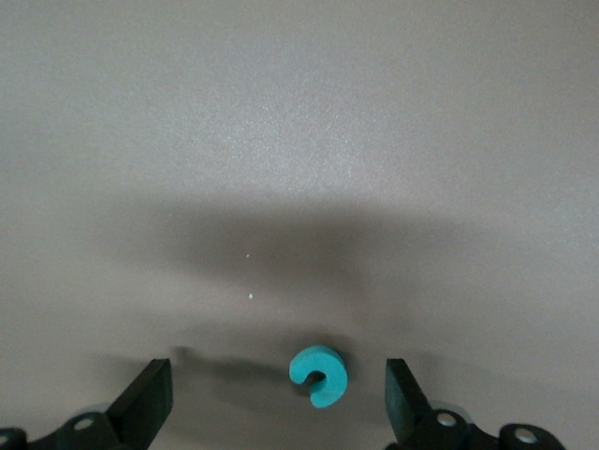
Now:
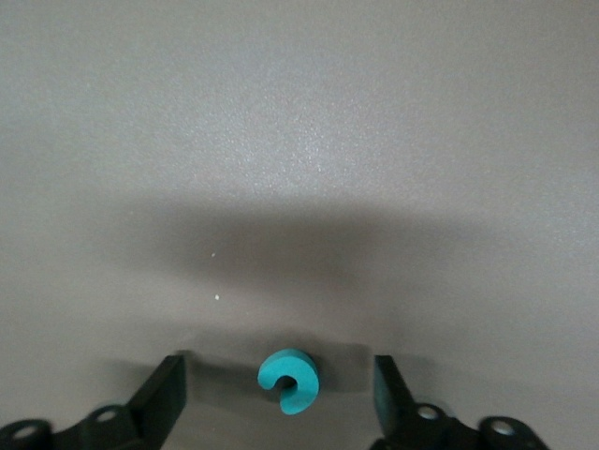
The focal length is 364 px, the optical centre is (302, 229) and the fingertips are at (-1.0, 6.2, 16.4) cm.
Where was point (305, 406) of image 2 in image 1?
[334, 399]
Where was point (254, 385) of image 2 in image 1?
[285, 380]
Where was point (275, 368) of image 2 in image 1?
[305, 364]
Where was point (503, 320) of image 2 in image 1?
[517, 319]
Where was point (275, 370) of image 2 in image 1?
[305, 365]
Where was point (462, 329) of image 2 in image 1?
[477, 327]
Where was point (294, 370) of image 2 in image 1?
[323, 365]
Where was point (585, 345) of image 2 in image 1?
out of view
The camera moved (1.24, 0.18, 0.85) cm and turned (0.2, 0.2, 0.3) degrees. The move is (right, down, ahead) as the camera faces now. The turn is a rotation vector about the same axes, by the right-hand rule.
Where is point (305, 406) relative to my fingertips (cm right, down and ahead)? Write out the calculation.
Match in image 1: (334, 399)
Lens distortion: small
Without the rotation = (334, 399) rotated by (-0.2, -0.2, -0.3) degrees = (334, 400)
Disparity in x = 334 - 305 = 29 px
Pixels from centre = 334 - 302 = 32 px
Depth = (focal length × move right - pixels from centre × move ahead) / disparity = (364 × 1.24 - 32 × 0.85) / 29 = (451.36 - 27.2) / 29 = 424.16 / 29 = 14.6 cm
Right of the camera = (x - centre x) × depth / focal length = (305 - 302) × 14.6 / 364 = 0.1 cm
Down from the camera = (y - centre y) × depth / focal length = (406 - 229) × 14.6 / 364 = 7.1 cm
Offset = (right, down, depth) - fingertips = (0.1, 7.1, 14.6) - (-1.0, 6.2, 16.4) = (1.1, 0.9, -1.8) cm
If I closed now, would that point be between the fingertips? yes
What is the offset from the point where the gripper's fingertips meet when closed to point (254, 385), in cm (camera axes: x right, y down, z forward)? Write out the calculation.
Match in image 1: (285, 380)
Lens distortion: small
Without the rotation = (285, 380) rotated by (-0.2, -0.2, -0.3) degrees = (284, 382)
Disparity in x = 284 - 254 = 30 px
Pixels from centre = 284 - 302 = -18 px
Depth = (focal length × move right - pixels from centre × move ahead) / disparity = (364 × 1.24 - (-18) × 0.85) / 30 = (451.36 - (-15.3)) / 30 = 466.66 / 30 = 15.6 cm
Right of the camera = (x - centre x) × depth / focal length = (254 - 302) × 15.6 / 364 = -2.1 cm
Down from the camera = (y - centre y) × depth / focal length = (385 - 229) × 15.6 / 364 = 6.7 cm
Offset = (right, down, depth) - fingertips = (-2.1, 6.7, 15.6) - (-1.0, 6.2, 16.4) = (-1.1, 0.5, -0.8) cm
If I closed now, would that point be between the fingertips? yes
